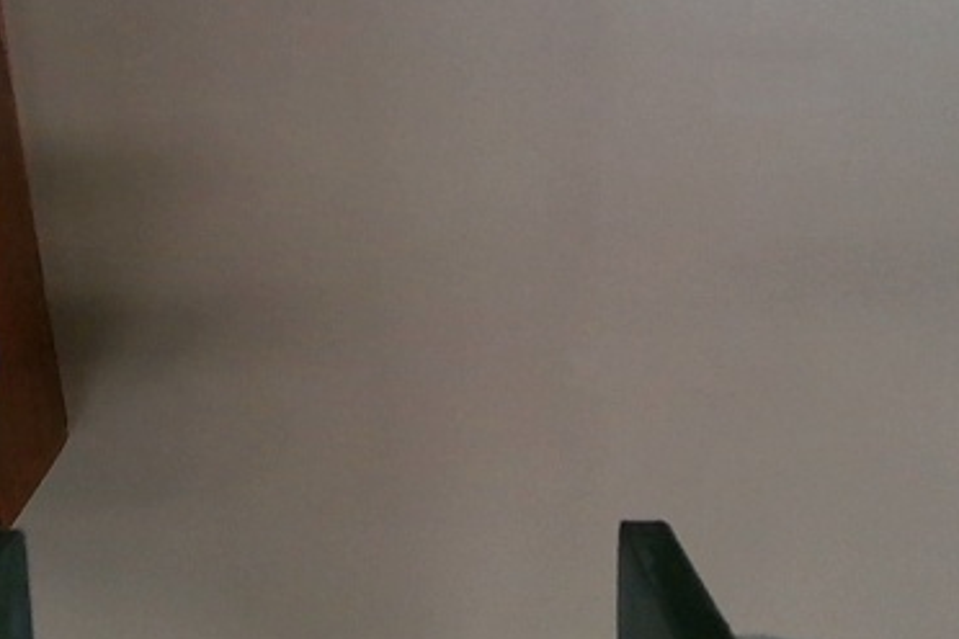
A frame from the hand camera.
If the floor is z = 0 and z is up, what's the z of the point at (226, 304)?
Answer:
0.0 cm
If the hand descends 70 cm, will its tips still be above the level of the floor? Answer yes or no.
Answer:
No
